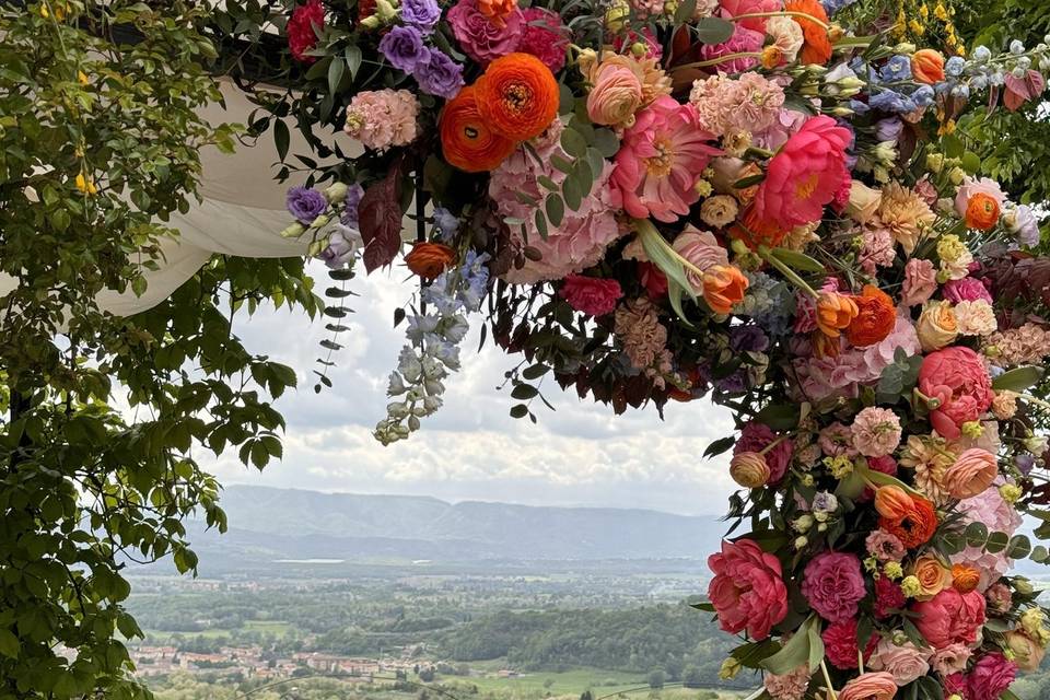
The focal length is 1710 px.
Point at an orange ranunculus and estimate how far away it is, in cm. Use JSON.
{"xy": [517, 96], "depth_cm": 168.8}
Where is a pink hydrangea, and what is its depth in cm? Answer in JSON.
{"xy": [574, 225], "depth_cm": 179.8}
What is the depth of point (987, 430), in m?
1.995
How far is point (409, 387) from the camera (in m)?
1.765
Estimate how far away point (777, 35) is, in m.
1.870
